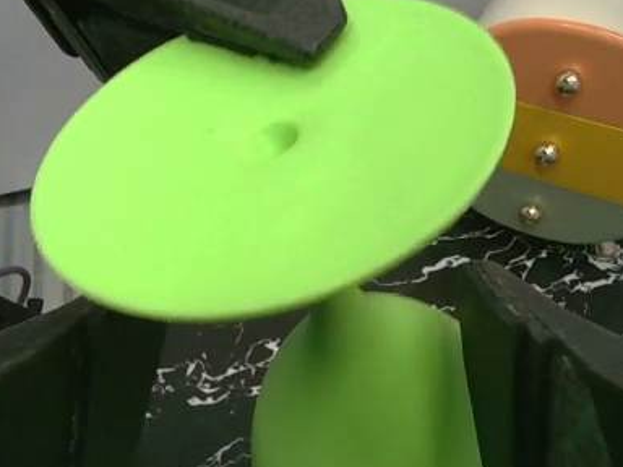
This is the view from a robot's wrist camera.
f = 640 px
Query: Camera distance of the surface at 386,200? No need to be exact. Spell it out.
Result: Eight centimetres
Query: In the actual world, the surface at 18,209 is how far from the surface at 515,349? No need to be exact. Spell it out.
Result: Seventy-three centimetres
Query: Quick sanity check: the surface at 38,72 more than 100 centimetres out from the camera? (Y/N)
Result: N
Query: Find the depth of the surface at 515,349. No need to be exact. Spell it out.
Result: Eleven centimetres
